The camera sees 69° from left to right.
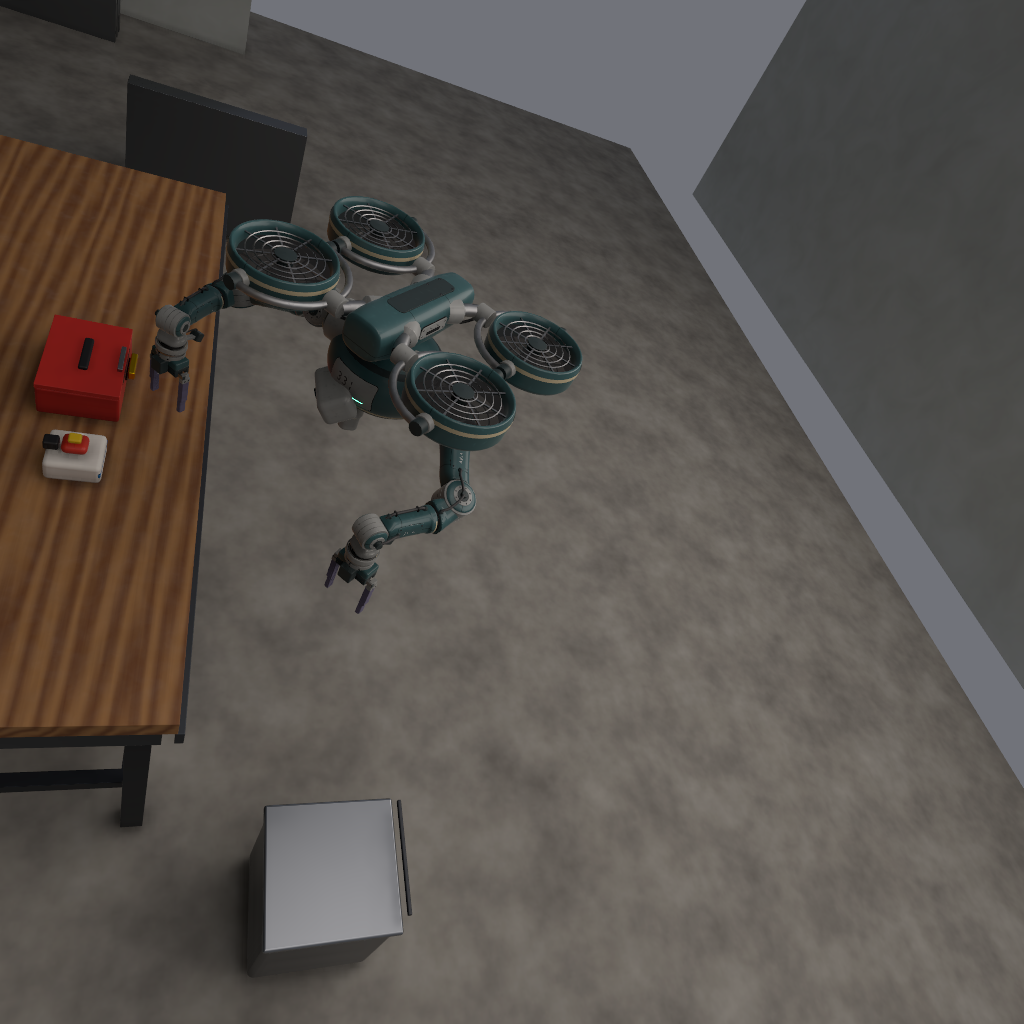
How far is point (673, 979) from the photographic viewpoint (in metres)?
2.531

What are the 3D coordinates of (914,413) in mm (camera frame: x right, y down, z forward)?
(2855, -699, 5273)

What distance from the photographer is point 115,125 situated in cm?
457.3

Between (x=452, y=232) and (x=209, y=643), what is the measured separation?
12.201 feet

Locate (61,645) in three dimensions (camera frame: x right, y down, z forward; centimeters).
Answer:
(-99.4, 29.5, 164.0)

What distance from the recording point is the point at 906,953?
9.672ft

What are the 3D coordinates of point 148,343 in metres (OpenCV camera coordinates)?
(-1.139, -0.528, 2.328)

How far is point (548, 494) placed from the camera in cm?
390.4

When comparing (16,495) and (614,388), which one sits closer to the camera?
(16,495)

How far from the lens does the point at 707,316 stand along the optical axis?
20.045ft

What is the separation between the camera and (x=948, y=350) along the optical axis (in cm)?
508.5

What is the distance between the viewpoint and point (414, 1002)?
2.196 metres

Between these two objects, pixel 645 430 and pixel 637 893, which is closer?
pixel 637 893

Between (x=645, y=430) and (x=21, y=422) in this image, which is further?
(x=645, y=430)

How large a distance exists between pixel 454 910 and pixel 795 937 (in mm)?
1358

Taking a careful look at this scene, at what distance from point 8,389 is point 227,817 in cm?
140.7

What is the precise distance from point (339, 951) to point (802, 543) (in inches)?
137.75

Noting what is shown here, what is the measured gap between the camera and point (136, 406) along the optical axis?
2149mm

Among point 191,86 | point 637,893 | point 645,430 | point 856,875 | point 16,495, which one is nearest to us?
point 16,495

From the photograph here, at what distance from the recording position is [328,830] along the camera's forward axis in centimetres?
205.0

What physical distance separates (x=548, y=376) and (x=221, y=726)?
1.676 meters

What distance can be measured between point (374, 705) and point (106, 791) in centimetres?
88.8

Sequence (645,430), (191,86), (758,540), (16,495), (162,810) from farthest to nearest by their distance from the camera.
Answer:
(191,86)
(645,430)
(758,540)
(162,810)
(16,495)
